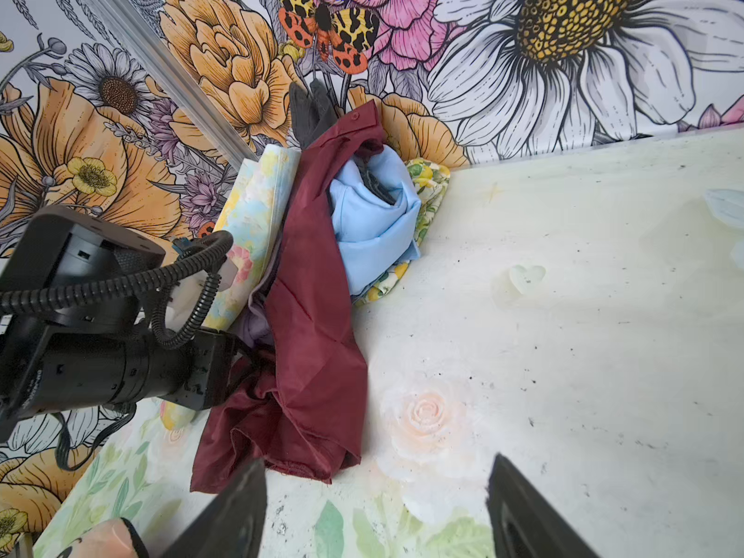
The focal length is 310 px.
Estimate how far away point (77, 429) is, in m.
0.546
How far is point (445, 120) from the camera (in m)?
0.441
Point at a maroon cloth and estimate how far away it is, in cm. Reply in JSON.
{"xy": [290, 417], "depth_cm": 29.8}
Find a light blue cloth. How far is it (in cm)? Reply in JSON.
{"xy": [374, 225], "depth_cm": 31.8}
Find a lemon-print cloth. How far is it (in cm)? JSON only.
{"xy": [430, 175], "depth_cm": 41.9}
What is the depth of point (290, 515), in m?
0.298
